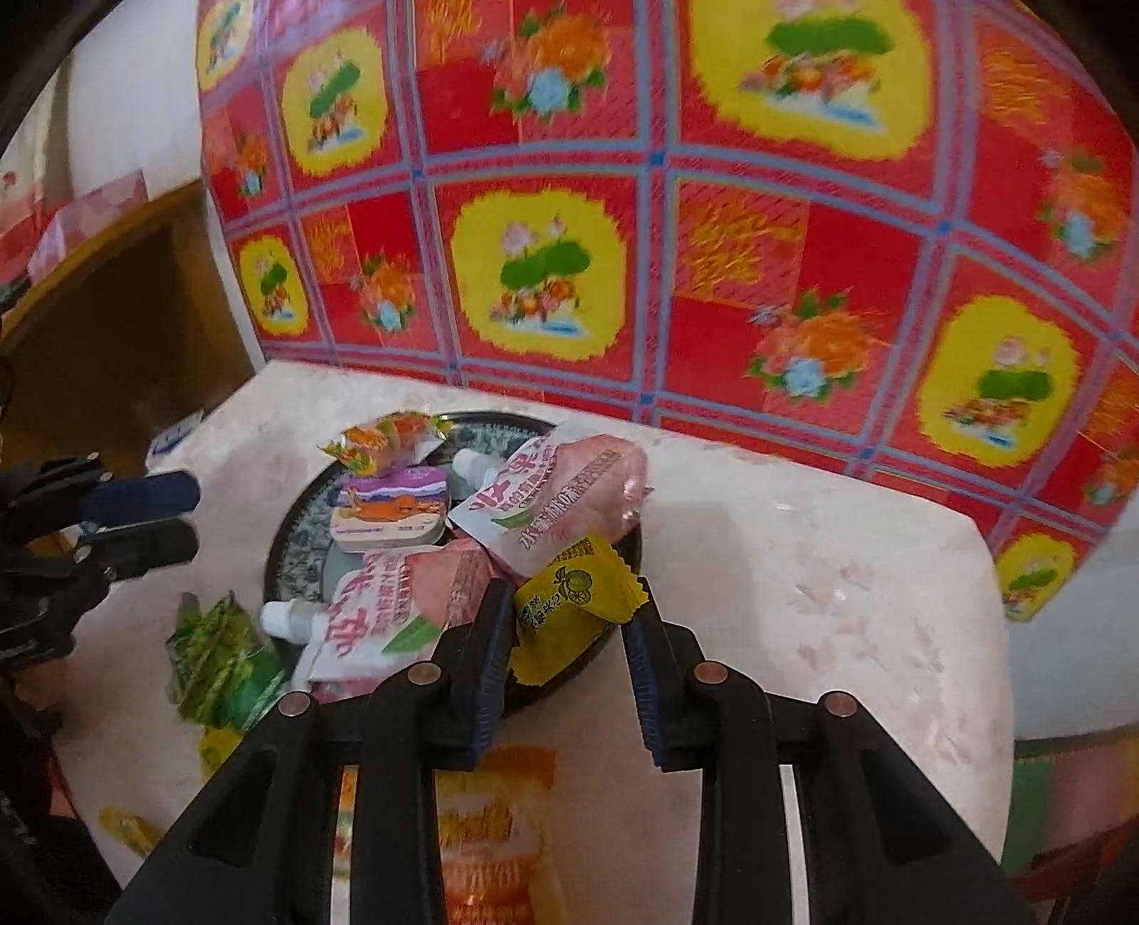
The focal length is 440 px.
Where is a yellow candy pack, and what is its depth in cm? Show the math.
Position in the image: (569, 604)
Endpoints: (534, 575), (590, 647)
Span in pixels = √((590 − 534)² + (647 − 575)²) = 91 px
Physical span ≈ 2.4 cm
Depth = focal length × physical span ÷ span in pixels = 440 × 2.4 ÷ 91 = 11.6 cm
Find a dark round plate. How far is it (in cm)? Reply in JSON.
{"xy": [288, 551], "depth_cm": 18.1}
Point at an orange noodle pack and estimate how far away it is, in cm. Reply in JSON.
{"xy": [492, 833], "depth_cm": 9.5}
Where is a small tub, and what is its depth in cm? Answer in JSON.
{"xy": [392, 511], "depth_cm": 19.1}
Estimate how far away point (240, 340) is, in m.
0.408
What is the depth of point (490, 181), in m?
0.206
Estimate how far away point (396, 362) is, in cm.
33.7
